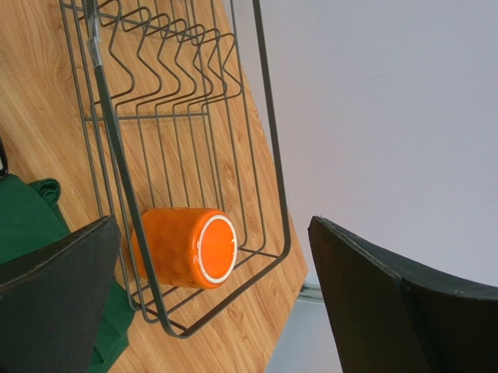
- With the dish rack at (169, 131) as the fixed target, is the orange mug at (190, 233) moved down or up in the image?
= up
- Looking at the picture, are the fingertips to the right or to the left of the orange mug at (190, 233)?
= right
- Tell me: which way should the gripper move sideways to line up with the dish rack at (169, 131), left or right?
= left
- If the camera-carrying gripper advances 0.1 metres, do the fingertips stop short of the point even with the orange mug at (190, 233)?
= no
